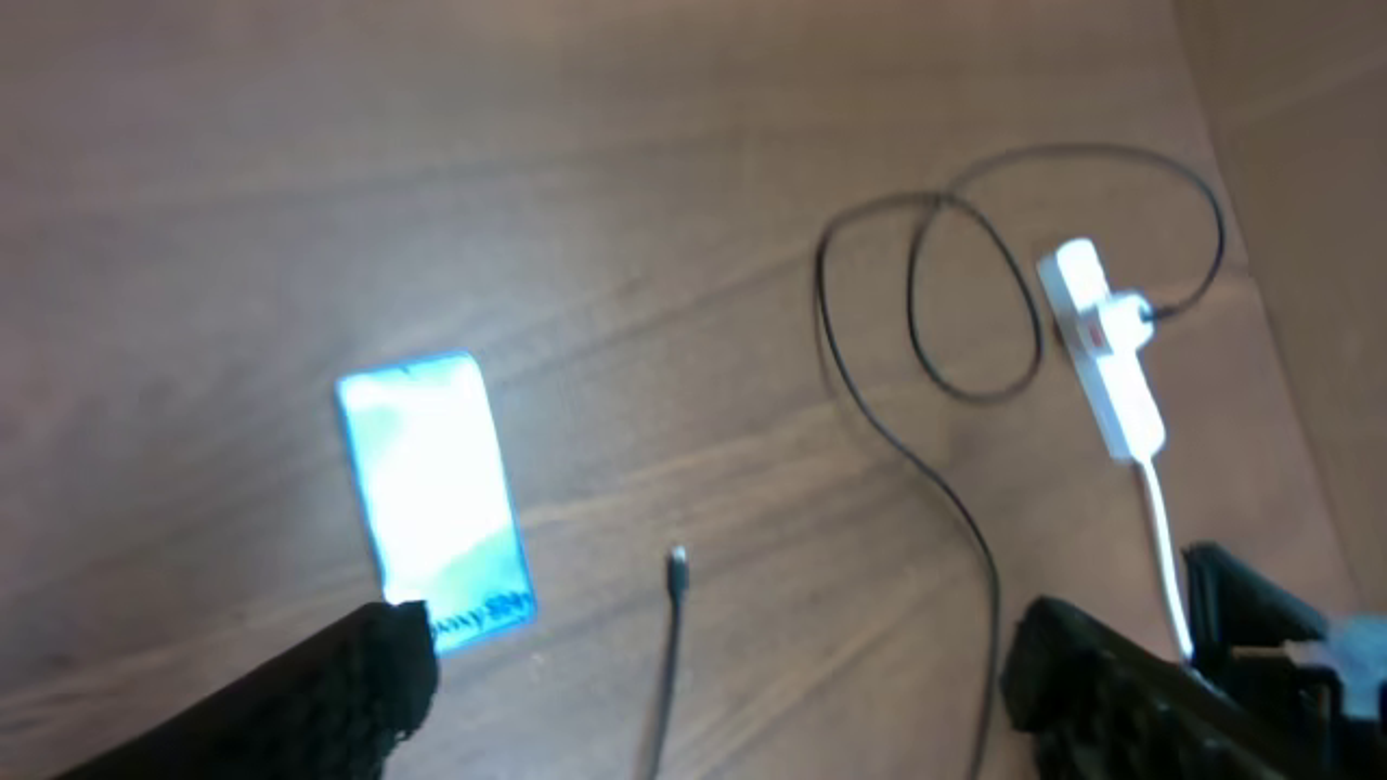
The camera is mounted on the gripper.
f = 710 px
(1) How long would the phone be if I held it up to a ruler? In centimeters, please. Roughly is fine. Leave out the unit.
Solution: 16
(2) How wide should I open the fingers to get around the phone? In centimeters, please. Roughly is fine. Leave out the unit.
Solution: 7
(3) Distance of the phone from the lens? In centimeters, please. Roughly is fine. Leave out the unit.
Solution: 39
